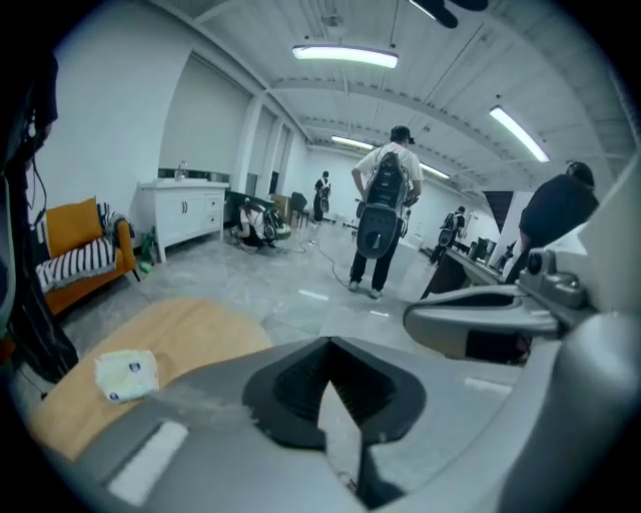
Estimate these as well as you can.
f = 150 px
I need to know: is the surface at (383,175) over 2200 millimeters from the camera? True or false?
False.
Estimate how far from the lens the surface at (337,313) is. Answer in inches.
46.6 inches.
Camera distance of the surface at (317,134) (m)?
3.608 meters.
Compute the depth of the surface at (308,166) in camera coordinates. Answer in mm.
4321 millimeters.
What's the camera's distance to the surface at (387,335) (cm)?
106.0 centimeters.
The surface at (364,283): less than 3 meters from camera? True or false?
True.
